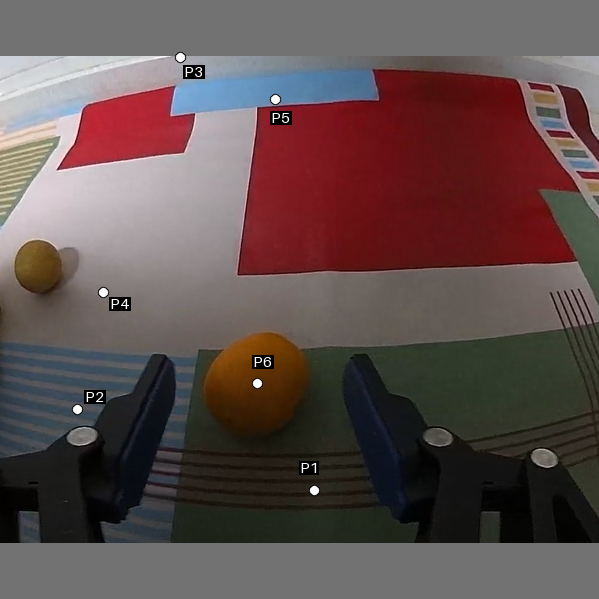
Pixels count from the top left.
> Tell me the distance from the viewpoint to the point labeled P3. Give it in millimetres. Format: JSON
{"answer_mm": 251}
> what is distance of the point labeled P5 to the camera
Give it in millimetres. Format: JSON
{"answer_mm": 254}
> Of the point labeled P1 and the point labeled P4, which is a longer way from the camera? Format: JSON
{"answer": "point labeled P4"}
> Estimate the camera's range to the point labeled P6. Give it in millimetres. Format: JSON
{"answer_mm": 113}
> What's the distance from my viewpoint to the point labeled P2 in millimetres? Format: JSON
{"answer_mm": 132}
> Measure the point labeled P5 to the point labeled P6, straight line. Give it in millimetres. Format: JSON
{"answer_mm": 221}
